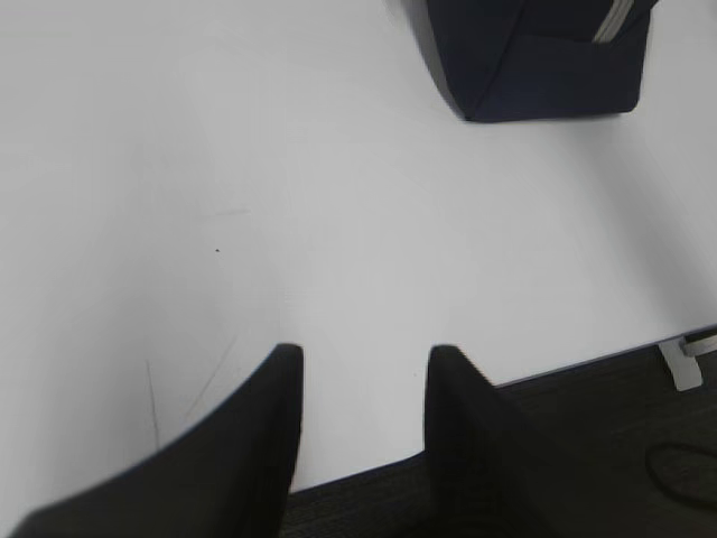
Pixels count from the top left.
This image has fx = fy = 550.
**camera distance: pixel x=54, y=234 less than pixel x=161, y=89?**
yep

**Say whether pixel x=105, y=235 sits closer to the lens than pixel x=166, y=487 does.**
nope

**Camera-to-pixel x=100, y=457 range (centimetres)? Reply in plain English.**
About 31.5 centimeters.

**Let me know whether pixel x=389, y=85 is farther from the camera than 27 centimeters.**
yep

